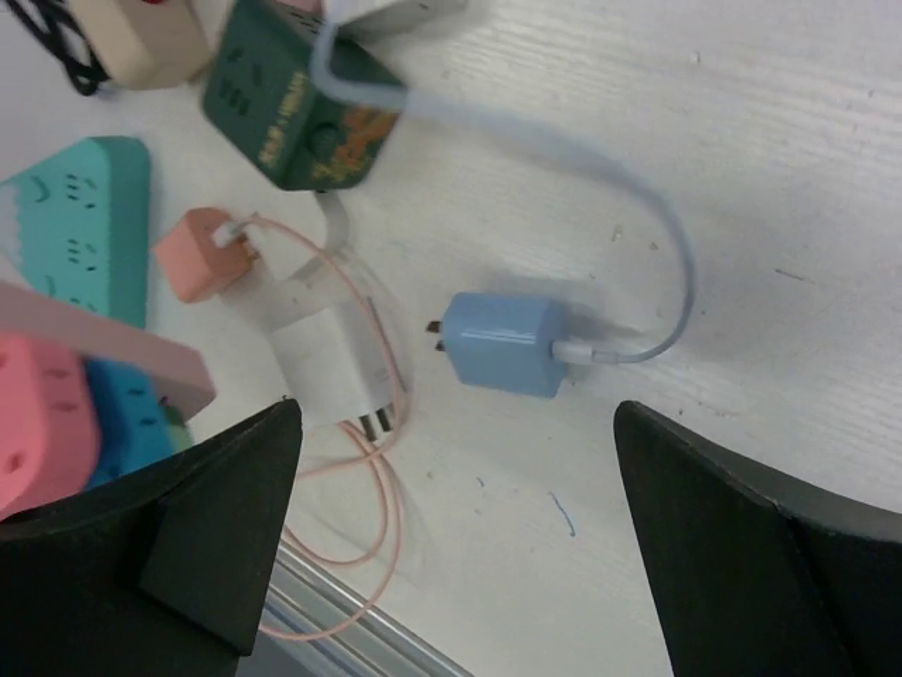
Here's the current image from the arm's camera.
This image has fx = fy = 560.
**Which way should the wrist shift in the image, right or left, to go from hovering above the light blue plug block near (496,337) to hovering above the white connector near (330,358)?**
left

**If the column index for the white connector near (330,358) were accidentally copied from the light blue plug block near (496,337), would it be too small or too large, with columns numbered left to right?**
too large

